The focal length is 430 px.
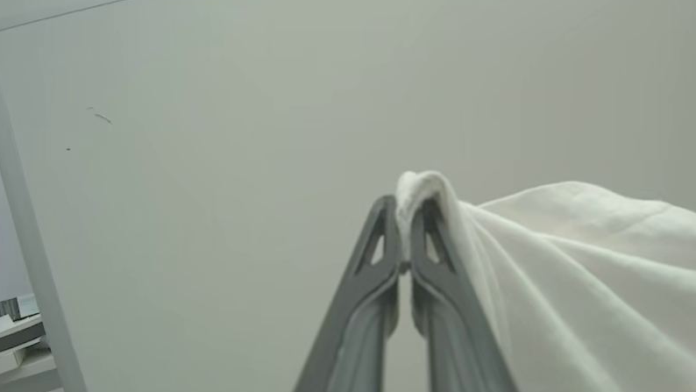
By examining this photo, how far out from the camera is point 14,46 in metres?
0.532

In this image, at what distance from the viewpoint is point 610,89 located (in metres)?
0.566

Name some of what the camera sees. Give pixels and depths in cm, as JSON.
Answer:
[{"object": "pale partition wall", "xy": [387, 53], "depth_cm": 55.1}]

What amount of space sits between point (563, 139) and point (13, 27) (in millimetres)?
722

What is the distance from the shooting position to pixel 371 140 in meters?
0.560

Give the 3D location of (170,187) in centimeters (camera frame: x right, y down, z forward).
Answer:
(-22.3, -1.2, 55.8)

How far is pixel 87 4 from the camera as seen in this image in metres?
0.529

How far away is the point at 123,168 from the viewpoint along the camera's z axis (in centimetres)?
55.3

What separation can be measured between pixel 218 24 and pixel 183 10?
46mm

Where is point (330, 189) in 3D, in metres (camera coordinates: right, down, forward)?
(-0.023, -0.009, 0.564)

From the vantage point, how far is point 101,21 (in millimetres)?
533

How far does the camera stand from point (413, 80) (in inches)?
21.85

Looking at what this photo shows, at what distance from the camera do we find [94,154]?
1.804 ft

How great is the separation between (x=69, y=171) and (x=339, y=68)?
0.359 meters

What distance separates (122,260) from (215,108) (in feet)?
0.745
